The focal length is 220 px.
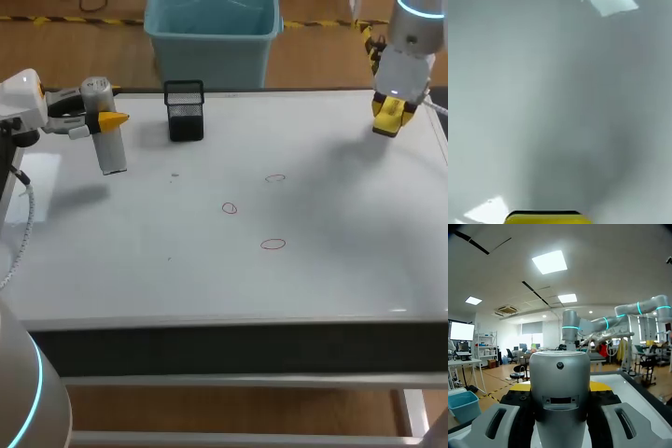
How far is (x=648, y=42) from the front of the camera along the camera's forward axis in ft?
0.668

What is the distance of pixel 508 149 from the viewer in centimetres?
16.8

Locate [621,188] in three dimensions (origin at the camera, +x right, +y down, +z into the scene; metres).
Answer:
(0.053, 0.063, 0.170)

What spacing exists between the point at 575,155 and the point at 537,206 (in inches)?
2.05

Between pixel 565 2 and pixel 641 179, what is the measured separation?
18.4 cm

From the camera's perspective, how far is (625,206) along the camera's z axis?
0.167 m

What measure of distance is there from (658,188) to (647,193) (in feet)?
0.039

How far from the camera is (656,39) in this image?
206 millimetres

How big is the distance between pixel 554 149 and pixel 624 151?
6.0 centimetres

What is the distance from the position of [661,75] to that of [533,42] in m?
0.123

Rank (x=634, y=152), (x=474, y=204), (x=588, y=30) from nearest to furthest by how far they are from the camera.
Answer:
(x=474, y=204)
(x=634, y=152)
(x=588, y=30)

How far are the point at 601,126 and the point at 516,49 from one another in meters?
0.100

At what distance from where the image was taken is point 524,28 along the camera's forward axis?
0.631 feet

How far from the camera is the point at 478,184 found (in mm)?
160

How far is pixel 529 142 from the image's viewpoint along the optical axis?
6.73 inches

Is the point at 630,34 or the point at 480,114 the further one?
the point at 630,34

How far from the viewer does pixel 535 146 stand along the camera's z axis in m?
0.171

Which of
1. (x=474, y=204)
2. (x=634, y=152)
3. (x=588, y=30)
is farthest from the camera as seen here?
(x=588, y=30)

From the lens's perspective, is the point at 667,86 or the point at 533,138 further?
the point at 667,86

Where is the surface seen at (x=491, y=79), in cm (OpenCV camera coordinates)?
(-5.7, -3.0, 17.9)

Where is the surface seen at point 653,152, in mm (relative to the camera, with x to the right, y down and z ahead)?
(85, 33, 180)

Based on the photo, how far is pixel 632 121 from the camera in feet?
0.602
